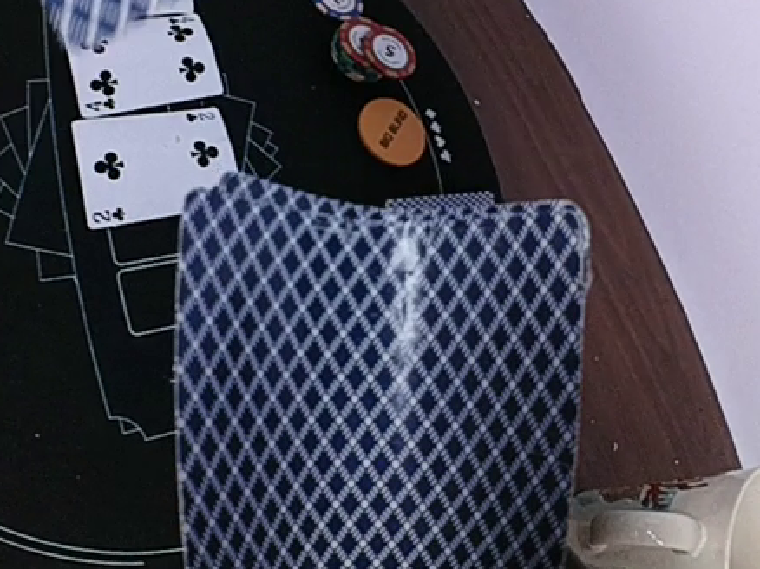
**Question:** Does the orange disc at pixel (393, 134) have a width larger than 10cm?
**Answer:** no

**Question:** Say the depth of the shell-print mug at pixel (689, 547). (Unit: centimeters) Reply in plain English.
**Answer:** Relative to the camera, the shell-print mug at pixel (689, 547) sits at a depth of 23.4cm.

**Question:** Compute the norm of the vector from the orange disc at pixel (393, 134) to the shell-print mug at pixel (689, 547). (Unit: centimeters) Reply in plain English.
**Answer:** Straight-line distance, the orange disc at pixel (393, 134) to the shell-print mug at pixel (689, 547): 29.8cm.

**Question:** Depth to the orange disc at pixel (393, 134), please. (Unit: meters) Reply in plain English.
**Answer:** The range from the camera to the orange disc at pixel (393, 134) is 0.376m.

